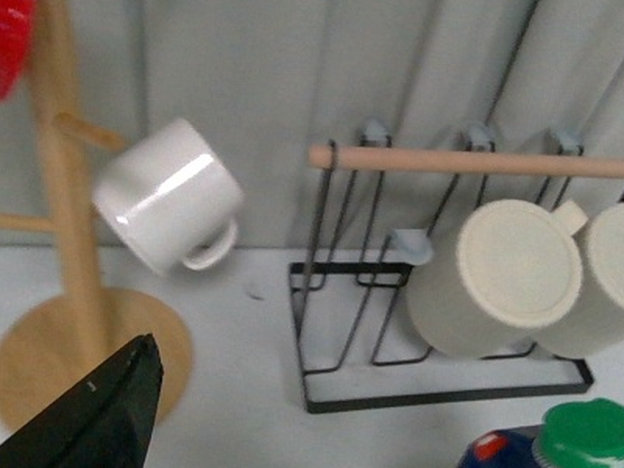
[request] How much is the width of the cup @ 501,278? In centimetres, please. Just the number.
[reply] 7
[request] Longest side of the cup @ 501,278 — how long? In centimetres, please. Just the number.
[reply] 12
